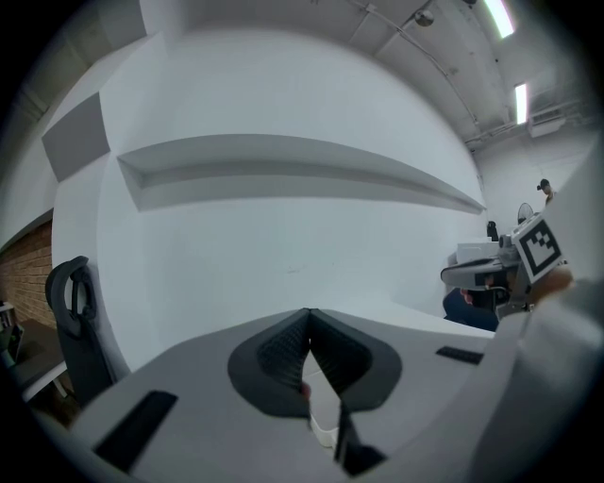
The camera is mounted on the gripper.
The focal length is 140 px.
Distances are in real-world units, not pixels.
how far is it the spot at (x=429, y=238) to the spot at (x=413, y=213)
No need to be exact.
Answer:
27 centimeters.
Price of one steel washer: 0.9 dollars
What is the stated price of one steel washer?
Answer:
0.9 dollars
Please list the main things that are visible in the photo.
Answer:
Gripper fingers, white walls, recessed ledge, ceiling lights, square black-and-white marker, brick wall
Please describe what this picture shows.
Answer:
A wide-angle view from a gripper shows its dark fingers in front of a large white wall with a long recess, with ceiling lights and assorted equipment to the right.
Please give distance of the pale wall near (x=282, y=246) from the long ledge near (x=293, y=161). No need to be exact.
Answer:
34 centimeters.
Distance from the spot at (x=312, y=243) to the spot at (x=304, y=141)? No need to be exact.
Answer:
37 centimeters.
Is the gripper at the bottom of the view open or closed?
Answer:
The gripper's fingertips appear to be closed together.
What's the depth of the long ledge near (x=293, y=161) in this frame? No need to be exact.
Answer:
53 centimeters.
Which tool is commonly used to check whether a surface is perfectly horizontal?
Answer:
A spirit level
